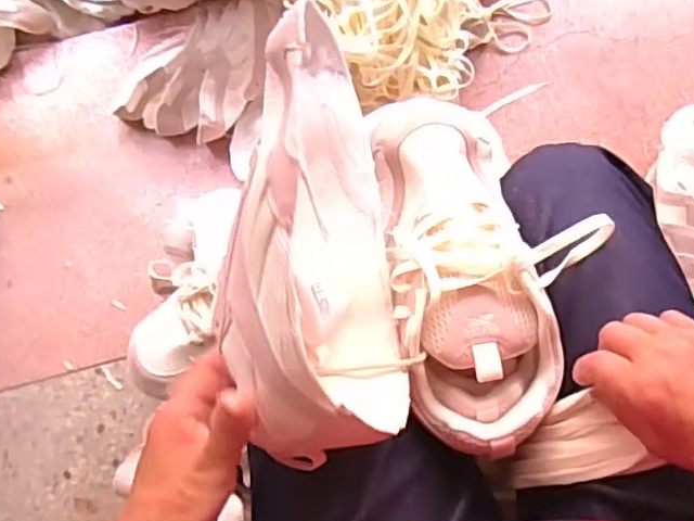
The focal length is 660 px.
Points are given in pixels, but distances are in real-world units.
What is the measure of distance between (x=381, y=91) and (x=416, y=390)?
0.549 meters

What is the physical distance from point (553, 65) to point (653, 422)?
72.8 cm

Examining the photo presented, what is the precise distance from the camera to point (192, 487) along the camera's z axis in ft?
1.129

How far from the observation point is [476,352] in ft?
1.337

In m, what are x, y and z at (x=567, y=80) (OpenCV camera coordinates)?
(0.322, -0.262, 0.937)

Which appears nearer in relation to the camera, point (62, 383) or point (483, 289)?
point (483, 289)

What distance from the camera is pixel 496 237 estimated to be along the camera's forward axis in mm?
424

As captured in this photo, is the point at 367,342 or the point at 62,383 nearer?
the point at 367,342

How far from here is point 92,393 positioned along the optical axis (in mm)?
913

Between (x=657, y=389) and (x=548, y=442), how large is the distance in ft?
0.390

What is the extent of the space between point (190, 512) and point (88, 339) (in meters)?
0.642

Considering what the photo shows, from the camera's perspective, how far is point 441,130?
1.495ft

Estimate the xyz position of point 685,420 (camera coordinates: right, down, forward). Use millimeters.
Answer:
(173, 82, 324)

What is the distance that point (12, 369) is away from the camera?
0.941 m

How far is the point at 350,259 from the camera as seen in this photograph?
43.1 cm

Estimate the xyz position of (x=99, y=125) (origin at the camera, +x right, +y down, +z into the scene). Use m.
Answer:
(-0.359, -0.198, 1.018)

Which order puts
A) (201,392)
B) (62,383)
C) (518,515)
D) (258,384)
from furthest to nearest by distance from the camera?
1. (62,383)
2. (518,515)
3. (201,392)
4. (258,384)

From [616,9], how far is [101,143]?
789mm

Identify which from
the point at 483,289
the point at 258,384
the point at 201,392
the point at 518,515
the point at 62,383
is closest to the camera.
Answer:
the point at 258,384

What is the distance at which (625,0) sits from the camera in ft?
3.156

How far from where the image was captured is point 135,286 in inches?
37.56

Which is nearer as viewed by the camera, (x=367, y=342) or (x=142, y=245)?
(x=367, y=342)

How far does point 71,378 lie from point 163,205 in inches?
10.16
